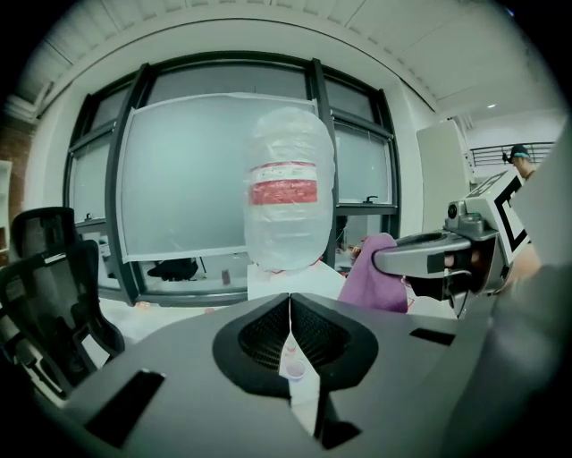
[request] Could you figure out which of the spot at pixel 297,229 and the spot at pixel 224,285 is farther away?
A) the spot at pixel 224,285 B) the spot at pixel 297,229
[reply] A)
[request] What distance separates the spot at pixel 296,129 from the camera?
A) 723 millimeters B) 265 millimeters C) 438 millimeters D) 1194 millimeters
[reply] B)
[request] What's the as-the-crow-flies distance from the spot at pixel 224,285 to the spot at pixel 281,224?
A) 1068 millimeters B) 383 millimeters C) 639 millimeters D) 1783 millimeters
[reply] A)
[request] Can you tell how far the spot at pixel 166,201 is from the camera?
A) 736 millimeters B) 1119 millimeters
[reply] A)
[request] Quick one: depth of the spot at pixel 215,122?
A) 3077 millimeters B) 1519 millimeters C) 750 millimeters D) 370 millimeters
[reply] C)
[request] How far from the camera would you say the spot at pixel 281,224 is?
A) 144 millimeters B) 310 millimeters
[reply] B)
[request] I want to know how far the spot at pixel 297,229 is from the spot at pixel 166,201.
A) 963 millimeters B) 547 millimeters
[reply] A)
